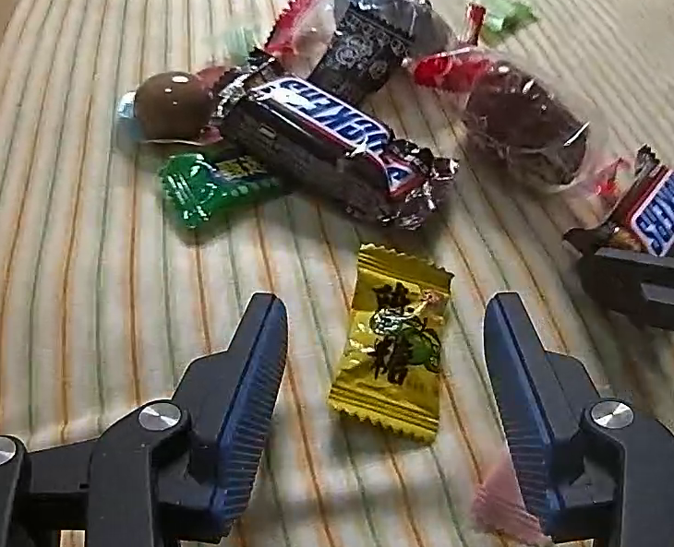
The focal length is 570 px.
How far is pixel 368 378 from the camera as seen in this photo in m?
0.135

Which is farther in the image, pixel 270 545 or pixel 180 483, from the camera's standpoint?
pixel 270 545

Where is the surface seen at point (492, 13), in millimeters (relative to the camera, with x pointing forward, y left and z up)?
(247, -75, 125)

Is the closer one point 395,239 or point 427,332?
point 427,332

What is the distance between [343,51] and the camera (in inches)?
7.40

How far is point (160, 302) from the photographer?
0.484ft

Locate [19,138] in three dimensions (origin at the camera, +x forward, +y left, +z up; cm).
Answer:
(17.2, 11.1, 4.1)

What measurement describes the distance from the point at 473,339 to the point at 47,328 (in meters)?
0.114

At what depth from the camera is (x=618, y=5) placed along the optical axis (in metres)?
0.280

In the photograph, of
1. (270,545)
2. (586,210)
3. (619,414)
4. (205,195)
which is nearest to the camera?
(619,414)

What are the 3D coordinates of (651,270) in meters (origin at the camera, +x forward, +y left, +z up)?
(0.136, -0.084, -0.002)

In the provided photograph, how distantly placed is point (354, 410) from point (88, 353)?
2.67 inches

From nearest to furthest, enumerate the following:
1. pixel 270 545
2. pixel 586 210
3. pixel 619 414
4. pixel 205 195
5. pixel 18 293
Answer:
pixel 619 414 → pixel 270 545 → pixel 18 293 → pixel 205 195 → pixel 586 210

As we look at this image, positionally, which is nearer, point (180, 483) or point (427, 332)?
point (180, 483)

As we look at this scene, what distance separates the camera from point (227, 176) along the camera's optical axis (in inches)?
6.62

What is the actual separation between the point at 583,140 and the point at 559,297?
0.053 m

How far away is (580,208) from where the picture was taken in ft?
0.614

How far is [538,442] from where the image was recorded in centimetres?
7.5

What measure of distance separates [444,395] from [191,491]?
0.281 ft

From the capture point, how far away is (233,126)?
169mm

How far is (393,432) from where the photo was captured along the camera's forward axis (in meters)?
0.136

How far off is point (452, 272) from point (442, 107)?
0.255ft

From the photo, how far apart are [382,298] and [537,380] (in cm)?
6.5
